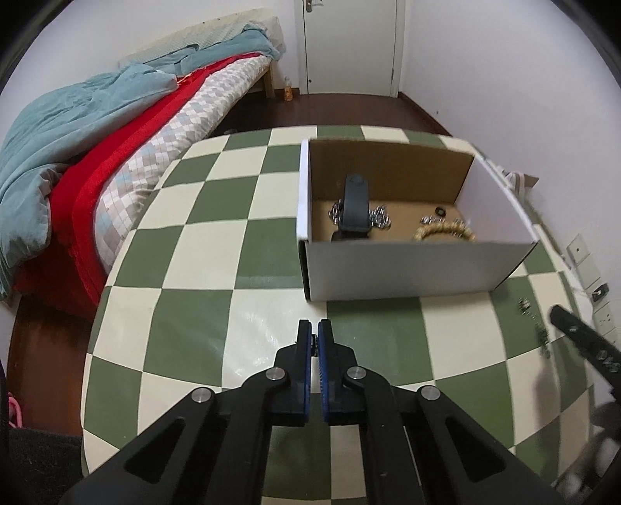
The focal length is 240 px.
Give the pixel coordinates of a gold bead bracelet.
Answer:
(443,228)

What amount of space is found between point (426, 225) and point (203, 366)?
0.764 feet

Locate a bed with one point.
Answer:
(97, 128)

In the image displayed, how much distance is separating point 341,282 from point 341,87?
7.614 feet

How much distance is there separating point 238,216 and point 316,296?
126mm

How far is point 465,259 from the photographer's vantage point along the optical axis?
0.136 metres

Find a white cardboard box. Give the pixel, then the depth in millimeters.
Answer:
(408, 268), 144 millimeters

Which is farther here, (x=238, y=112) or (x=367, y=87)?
(x=367, y=87)

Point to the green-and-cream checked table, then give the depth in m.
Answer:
(217,272), 0.199 m

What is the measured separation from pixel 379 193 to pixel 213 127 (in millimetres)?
548

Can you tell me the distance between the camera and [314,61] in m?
1.540

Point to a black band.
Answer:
[355, 206]

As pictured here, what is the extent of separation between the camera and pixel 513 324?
15.6 cm

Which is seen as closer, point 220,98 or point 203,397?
point 203,397

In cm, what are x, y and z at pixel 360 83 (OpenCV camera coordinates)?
(45.1, -167.0, 172.0)

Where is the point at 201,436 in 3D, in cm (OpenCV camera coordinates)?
(-2.9, 4.5, 4.5)

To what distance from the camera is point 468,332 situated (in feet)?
0.519

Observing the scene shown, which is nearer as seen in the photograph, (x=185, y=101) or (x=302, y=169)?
(x=302, y=169)

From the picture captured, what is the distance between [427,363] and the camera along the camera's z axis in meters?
0.148

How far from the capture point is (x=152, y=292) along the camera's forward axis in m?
0.188

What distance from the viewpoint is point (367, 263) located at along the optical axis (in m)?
0.139

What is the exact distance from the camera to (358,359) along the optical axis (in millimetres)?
154
